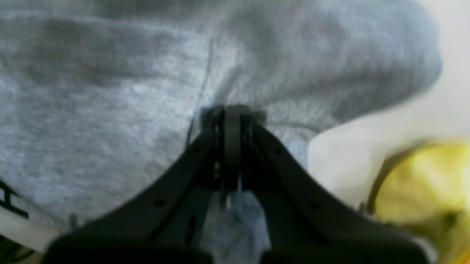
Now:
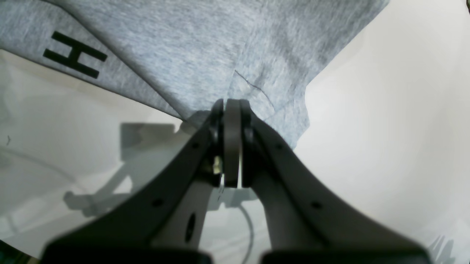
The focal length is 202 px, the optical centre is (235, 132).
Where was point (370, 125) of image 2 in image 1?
out of view
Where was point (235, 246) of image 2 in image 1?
hidden
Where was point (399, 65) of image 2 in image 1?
out of view
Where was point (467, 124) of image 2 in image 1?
out of view
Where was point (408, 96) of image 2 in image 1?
out of view
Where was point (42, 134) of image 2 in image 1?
out of view
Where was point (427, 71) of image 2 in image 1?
out of view
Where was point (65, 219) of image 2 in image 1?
out of view
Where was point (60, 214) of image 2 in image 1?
out of view
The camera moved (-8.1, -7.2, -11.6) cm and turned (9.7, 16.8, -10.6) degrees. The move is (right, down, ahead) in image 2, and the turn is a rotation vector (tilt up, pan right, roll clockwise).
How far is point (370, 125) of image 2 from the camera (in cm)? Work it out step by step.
Same point in image 1: out of view, so can't triangulate
Depth ≈ 23.7 cm
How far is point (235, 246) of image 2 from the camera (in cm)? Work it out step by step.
Same point in image 1: hidden, so can't triangulate
Depth ≈ 22.2 cm
